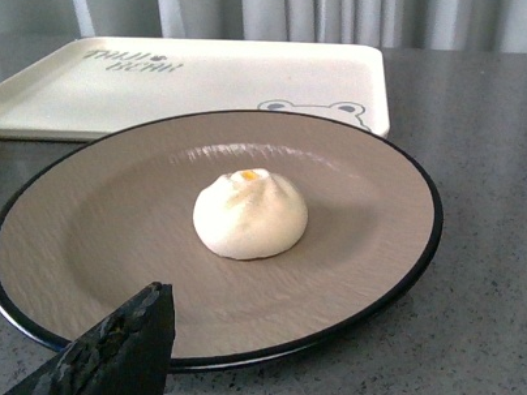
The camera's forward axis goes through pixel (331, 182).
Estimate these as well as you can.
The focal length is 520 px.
**Question:** how far is the cream-white bun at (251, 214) from the camera along each axis (x right, y down, z forward)? give three numbers in millimeters.
**Answer:** (-40, 16, 255)

